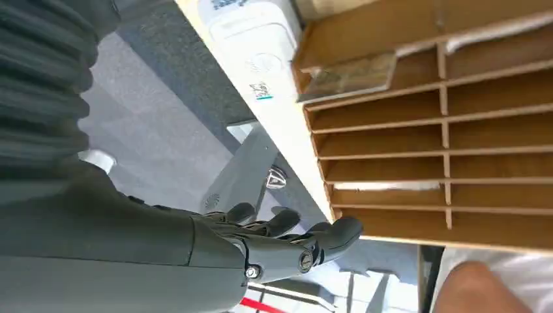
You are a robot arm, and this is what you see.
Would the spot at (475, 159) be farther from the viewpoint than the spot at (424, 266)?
no
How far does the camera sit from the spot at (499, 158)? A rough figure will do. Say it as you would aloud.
two hundred nine millimetres
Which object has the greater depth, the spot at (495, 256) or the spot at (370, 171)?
the spot at (495, 256)
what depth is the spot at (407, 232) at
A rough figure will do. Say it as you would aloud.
two hundred fifty-six millimetres
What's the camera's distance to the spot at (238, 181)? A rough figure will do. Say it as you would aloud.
one thousand three hundred ninety-one millimetres
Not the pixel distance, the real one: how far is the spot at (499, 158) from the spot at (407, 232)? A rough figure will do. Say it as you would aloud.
ninety-five millimetres
